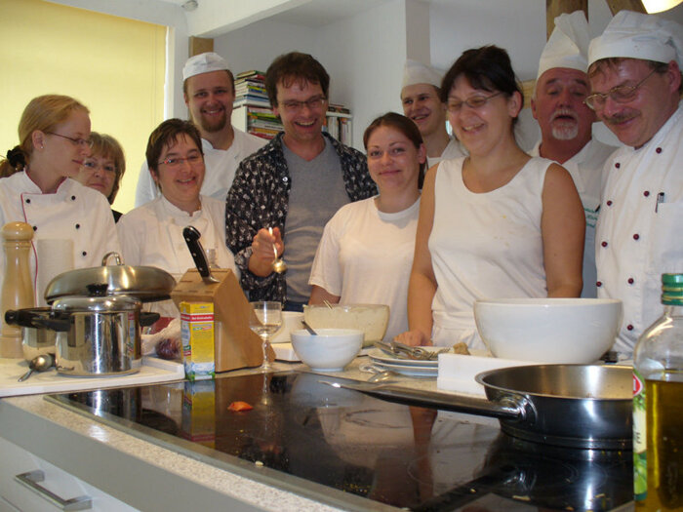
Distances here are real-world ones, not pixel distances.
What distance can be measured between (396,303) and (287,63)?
3.61 ft

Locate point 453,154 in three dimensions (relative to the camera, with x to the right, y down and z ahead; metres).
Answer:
(0.49, -0.45, 2.98)

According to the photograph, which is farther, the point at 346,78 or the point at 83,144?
the point at 346,78

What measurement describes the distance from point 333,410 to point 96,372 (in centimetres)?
57

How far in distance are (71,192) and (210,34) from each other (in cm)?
269

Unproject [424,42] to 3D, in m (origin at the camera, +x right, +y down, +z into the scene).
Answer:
(0.62, -1.60, 5.03)

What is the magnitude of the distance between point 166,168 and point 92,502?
77.2 inches

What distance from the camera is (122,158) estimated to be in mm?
3463

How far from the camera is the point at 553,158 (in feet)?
8.38

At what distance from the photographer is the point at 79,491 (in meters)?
1.00

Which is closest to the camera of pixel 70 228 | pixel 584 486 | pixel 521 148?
pixel 584 486

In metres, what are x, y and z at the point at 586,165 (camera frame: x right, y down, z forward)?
(0.90, -0.33, 2.47)

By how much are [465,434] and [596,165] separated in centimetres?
186

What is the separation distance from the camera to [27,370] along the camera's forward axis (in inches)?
55.7

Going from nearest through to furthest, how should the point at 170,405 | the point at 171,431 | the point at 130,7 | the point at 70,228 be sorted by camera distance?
the point at 171,431 < the point at 170,405 < the point at 70,228 < the point at 130,7

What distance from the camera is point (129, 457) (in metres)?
0.83

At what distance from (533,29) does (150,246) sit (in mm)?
4739

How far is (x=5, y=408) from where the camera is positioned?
118 centimetres

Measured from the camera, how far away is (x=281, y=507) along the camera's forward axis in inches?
25.2

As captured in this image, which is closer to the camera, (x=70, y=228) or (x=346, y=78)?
(x=70, y=228)

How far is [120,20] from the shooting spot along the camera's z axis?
482 cm

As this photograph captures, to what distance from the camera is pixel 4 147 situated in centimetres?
438
